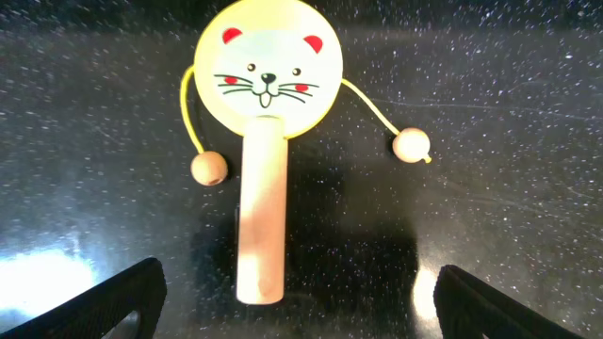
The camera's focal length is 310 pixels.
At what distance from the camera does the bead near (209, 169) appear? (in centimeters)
It's roughly 10.9 centimeters from the lens.
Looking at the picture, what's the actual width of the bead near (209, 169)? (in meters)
Just about 0.012 meters.
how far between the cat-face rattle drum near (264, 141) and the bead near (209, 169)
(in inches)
It's about 0.9 inches.
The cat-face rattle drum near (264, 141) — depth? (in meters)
It's about 0.106 meters away.
